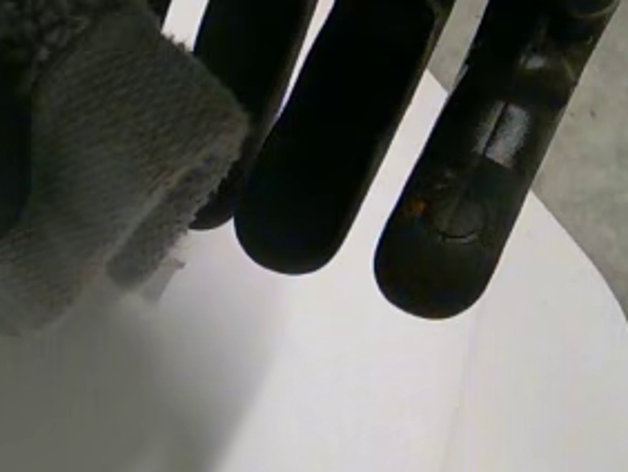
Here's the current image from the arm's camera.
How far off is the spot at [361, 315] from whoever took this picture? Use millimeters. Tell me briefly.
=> Depth: 295 mm.
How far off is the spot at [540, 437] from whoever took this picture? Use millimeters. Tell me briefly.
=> Depth: 356 mm.
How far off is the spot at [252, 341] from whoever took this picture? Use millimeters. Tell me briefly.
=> Depth: 233 mm.
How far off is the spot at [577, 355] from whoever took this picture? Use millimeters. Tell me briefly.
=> Depth: 470 mm.
